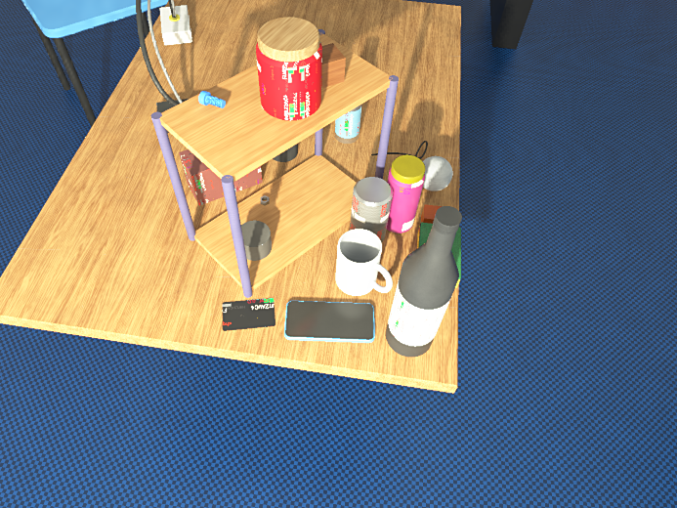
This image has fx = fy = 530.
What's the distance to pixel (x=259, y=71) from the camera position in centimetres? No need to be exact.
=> ~69 cm
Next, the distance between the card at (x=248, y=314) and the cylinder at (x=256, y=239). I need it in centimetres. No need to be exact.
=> ~13 cm
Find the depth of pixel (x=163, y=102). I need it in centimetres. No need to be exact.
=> ~113 cm
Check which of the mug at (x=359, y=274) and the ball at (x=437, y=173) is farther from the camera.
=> the ball
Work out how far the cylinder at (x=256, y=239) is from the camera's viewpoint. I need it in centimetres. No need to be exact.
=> ~89 cm
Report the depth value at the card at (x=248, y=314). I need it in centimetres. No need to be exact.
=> ~87 cm
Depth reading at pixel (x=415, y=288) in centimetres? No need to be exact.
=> ~69 cm
